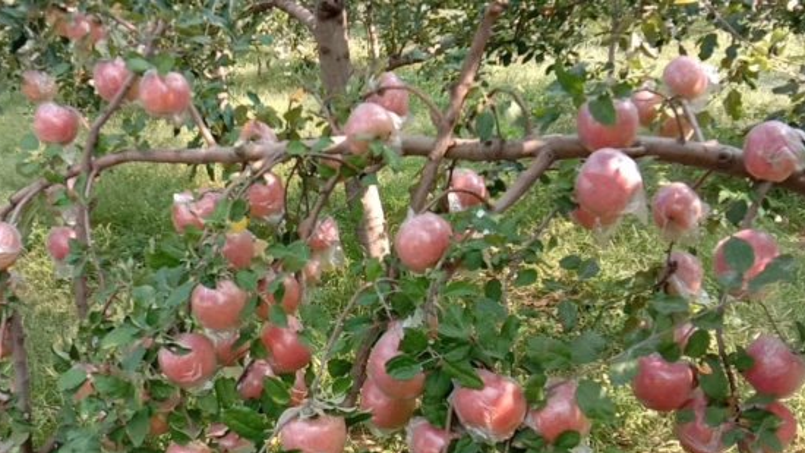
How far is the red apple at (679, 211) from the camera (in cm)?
85.7
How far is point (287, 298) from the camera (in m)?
0.894
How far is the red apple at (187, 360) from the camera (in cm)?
85.4
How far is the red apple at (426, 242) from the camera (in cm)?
80.2
